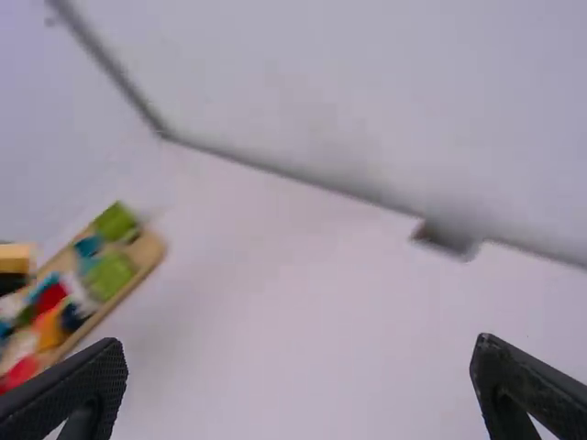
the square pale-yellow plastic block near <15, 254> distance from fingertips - 28 centimeters
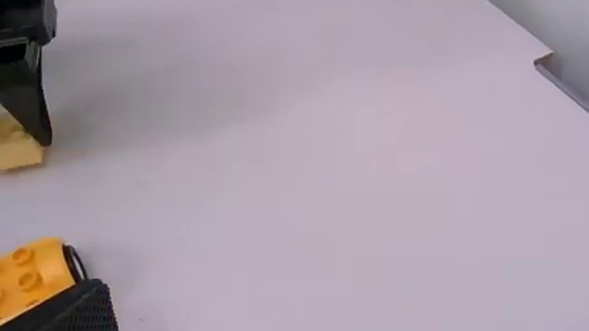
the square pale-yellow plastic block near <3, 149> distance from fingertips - 30 centimeters
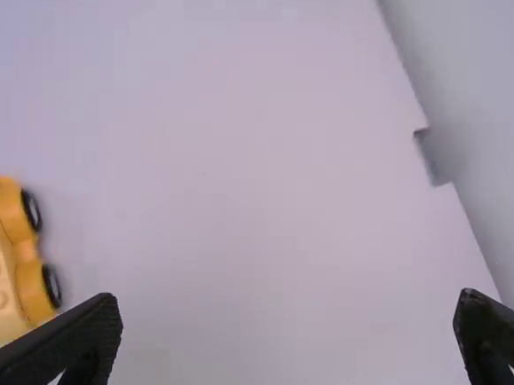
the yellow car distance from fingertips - 17 centimeters
